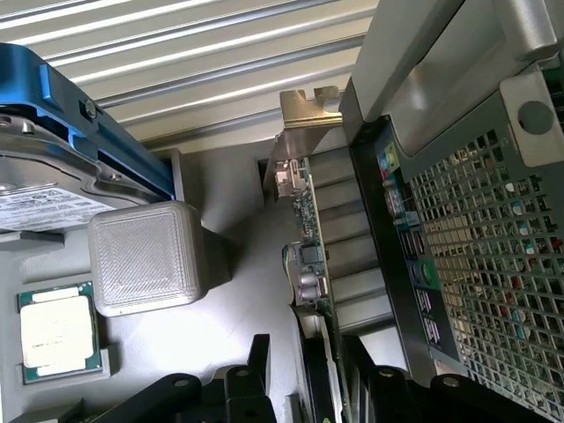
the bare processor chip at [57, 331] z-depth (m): 0.22
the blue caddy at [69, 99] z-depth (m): 0.11
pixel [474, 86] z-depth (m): 0.12
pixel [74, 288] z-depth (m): 0.23
